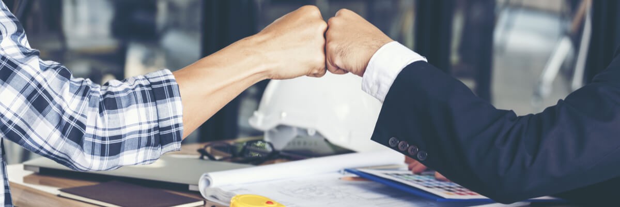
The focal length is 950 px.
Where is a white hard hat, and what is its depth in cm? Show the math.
Pixel: (319, 111)
Edges: (255, 111), (378, 115)
Size in the image = √((378 − 255)² + (115 − 111)²) = 123 px
Physical size ≈ 26.7 cm
Distance from the camera = focal length × physical size ÷ size in the image = 950 × 26.7 ÷ 123 = 206.2 cm
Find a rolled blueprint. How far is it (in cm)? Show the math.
Pixel: (297, 168)
Edges: (198, 183), (403, 155)
Size in the image = √((403 − 198)² + (183 − 155)²) = 207 px
Physical size ≈ 36.8 cm
Distance from the camera = focal length × physical size ÷ size in the image = 950 × 36.8 ÷ 207 = 168.9 cm
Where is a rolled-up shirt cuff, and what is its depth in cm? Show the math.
Pixel: (167, 109)
Edges: (161, 70), (173, 150)
Size in the image = √((173 − 161)² + (150 − 70)²) = 81 px
Physical size ≈ 11.5 cm
Distance from the camera = focal length × physical size ÷ size in the image = 950 × 11.5 ÷ 81 = 134.9 cm
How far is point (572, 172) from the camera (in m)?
1.33
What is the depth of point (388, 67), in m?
1.43
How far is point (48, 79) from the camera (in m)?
1.29
